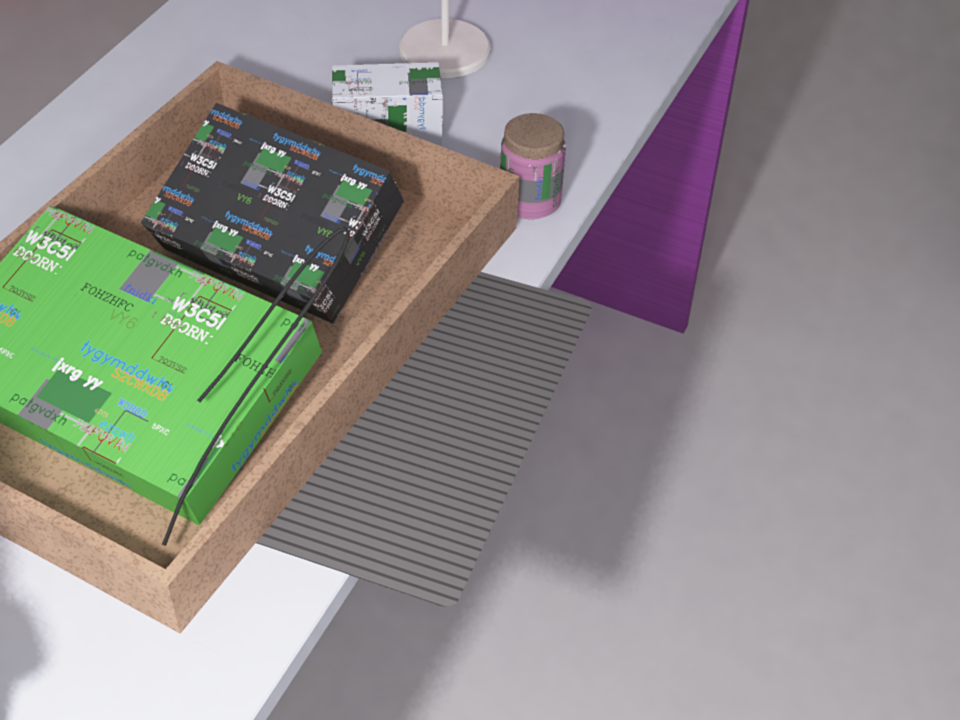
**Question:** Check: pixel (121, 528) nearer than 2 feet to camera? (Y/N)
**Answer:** N

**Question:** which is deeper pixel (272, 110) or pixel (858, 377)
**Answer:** Pixel (858, 377) lies farther out.

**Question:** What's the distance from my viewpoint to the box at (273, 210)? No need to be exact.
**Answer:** Maybe 5 feet.

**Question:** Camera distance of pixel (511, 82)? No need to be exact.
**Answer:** Its depth is about 6 feet.

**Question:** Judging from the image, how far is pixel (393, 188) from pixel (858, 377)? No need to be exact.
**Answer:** Around 4 feet.

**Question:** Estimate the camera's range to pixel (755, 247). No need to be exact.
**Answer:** Approximately 8 feet.

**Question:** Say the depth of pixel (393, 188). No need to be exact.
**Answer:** It's 5 feet away.

